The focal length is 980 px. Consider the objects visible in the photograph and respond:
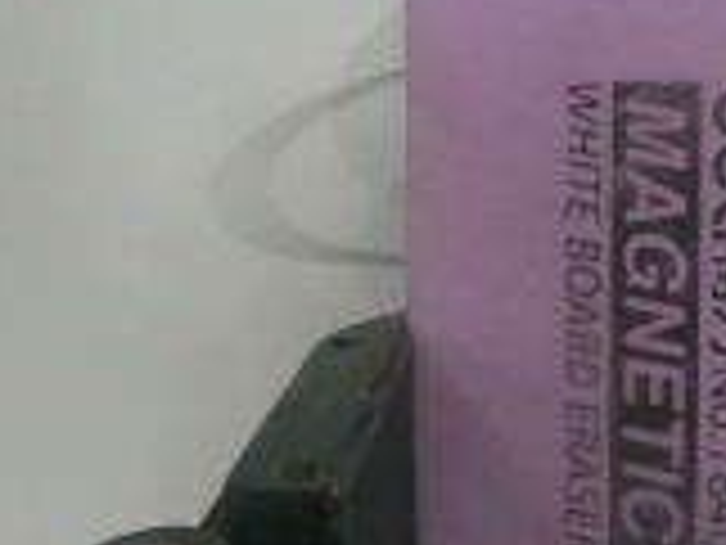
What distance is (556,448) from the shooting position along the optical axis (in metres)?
0.093

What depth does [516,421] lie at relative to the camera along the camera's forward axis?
94mm

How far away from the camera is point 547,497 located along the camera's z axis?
9.4cm

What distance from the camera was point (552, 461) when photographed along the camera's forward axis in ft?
0.307

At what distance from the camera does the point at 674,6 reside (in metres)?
0.088

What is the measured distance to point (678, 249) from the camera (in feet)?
0.292

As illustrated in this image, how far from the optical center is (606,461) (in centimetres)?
9.2

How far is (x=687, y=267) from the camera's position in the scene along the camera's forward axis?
8.9 centimetres
